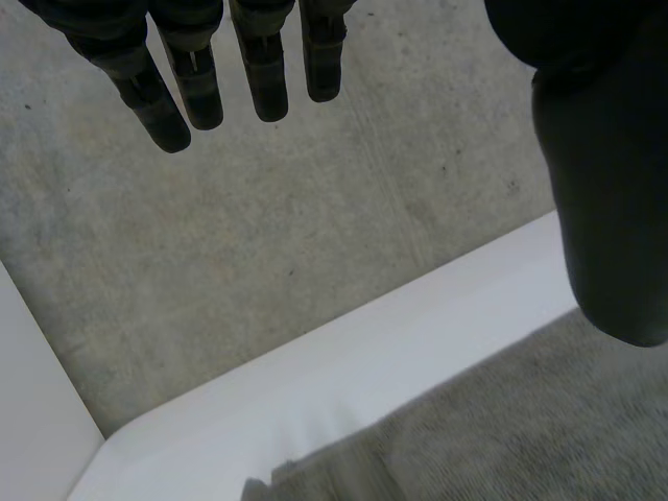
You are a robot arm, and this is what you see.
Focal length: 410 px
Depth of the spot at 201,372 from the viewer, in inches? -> 25.1
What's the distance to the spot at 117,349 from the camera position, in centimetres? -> 61.0
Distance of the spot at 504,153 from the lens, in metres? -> 0.715
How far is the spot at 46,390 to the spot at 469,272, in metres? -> 0.601
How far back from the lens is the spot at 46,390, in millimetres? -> 529
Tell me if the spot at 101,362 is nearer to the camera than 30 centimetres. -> no
